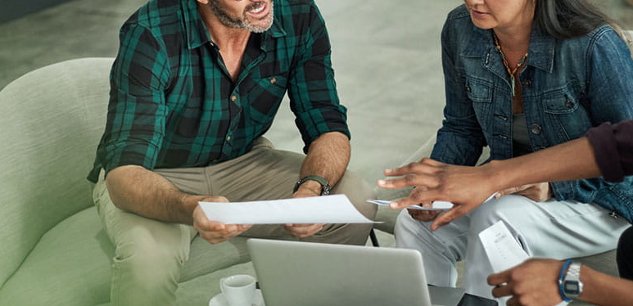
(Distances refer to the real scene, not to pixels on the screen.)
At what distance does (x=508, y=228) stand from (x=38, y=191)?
1093 mm

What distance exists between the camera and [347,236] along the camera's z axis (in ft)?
8.14

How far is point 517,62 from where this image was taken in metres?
2.36

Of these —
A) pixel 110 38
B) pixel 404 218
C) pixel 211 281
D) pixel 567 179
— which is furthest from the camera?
pixel 110 38

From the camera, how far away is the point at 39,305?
226 centimetres

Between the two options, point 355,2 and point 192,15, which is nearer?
point 192,15

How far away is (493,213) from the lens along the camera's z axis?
2.19m

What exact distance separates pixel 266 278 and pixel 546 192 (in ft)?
2.27

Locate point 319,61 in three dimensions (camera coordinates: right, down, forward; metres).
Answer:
(0.01, -0.23, 2.62)

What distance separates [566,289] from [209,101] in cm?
111

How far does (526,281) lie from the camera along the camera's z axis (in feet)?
5.51

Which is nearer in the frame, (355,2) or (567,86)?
(567,86)

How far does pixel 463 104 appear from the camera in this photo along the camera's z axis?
2.47 metres

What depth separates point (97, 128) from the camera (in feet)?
8.66

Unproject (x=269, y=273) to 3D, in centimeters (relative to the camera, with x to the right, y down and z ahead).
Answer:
(-8, 21, 186)

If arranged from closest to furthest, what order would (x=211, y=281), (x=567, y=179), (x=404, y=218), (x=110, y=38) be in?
(x=567, y=179) → (x=404, y=218) → (x=211, y=281) → (x=110, y=38)

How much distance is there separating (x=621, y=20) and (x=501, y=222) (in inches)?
144

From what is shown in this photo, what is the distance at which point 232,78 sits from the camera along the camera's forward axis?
2522 mm

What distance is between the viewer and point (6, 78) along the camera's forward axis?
5.09 metres

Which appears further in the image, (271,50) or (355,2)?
(355,2)

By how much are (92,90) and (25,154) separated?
0.27 metres

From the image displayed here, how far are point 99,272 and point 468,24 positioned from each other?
1.00 m

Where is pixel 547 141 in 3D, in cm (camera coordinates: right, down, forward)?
(51, -3, 232)
